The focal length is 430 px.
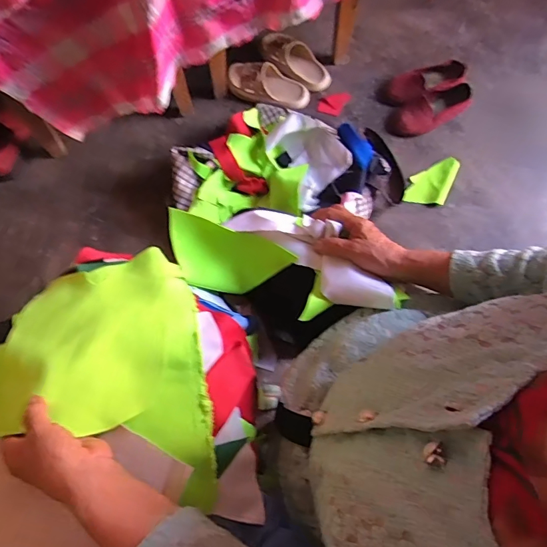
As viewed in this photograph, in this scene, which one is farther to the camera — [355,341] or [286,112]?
[286,112]

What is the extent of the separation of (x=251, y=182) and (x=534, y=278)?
0.67 m

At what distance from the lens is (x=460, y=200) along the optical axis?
1.07 m

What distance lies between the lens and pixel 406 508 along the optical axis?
252 millimetres

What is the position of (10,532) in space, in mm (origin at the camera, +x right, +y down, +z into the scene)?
(-258, 255, 424)

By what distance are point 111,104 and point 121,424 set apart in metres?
0.79

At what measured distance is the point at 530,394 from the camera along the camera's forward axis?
9.17 inches

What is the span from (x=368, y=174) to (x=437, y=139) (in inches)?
11.00

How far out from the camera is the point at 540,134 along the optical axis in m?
1.10

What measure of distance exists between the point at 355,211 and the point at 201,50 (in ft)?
1.52

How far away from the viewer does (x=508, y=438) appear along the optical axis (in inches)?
8.96

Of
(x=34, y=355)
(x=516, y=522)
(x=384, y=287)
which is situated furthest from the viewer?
(x=384, y=287)

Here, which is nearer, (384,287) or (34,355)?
(34,355)

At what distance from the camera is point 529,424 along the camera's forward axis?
22.4 cm

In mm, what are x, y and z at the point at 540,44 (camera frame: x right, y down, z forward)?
(752, -645, 1217)

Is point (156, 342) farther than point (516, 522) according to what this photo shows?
Yes

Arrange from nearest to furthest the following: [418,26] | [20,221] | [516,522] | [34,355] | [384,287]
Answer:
[516,522]
[34,355]
[384,287]
[20,221]
[418,26]

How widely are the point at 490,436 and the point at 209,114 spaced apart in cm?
106.0

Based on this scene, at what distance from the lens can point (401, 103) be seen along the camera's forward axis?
1.14 m

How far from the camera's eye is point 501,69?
114.5cm

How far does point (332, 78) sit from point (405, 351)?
40.03 inches

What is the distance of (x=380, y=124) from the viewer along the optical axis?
3.725ft

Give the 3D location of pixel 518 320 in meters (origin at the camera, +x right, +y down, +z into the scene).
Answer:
(0.166, 0.032, 0.292)
